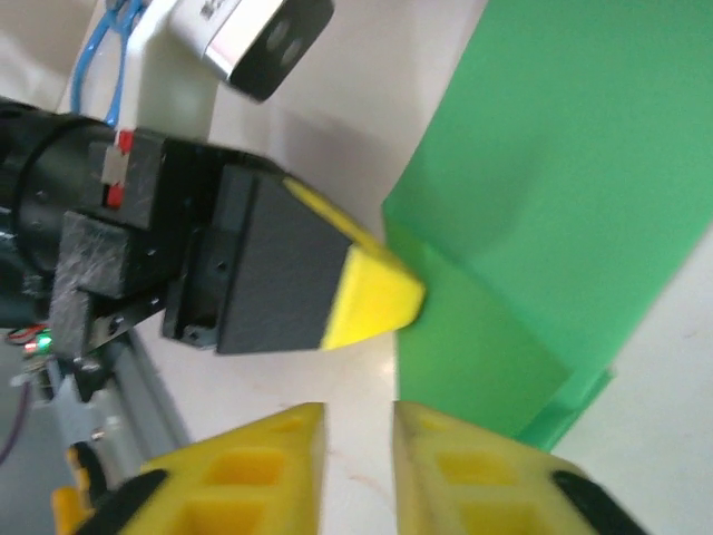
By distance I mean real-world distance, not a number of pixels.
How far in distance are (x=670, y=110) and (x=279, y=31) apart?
0.114m

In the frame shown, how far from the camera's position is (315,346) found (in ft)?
0.450

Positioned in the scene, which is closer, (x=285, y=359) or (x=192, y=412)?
(x=285, y=359)

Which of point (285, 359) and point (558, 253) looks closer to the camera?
point (558, 253)

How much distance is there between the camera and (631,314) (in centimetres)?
12.1

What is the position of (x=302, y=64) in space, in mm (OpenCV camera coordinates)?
(-28, -109, 233)

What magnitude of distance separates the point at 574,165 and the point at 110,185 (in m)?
0.135

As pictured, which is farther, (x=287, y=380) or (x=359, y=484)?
(x=287, y=380)

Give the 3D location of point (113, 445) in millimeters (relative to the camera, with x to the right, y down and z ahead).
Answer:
(-163, 120, 293)

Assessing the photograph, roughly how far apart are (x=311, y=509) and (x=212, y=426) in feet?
0.604

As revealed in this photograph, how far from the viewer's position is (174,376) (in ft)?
0.865

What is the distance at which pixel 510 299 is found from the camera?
14.2cm

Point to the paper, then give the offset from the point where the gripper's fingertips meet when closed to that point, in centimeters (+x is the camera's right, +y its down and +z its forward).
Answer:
[547,191], offset (6.1, -5.8, 4.6)

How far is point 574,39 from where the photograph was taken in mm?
142

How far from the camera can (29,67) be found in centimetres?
51.3

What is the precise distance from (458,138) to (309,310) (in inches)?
3.41

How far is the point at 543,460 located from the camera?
0.218 feet

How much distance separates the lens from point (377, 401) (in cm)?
17.0
